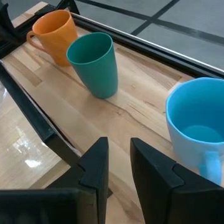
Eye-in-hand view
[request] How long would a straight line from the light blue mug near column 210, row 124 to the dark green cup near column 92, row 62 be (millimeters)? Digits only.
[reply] 190
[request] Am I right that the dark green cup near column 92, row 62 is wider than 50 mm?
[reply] yes
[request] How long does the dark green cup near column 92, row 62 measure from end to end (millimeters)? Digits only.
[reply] 115
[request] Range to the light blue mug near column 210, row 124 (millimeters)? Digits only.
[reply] 281
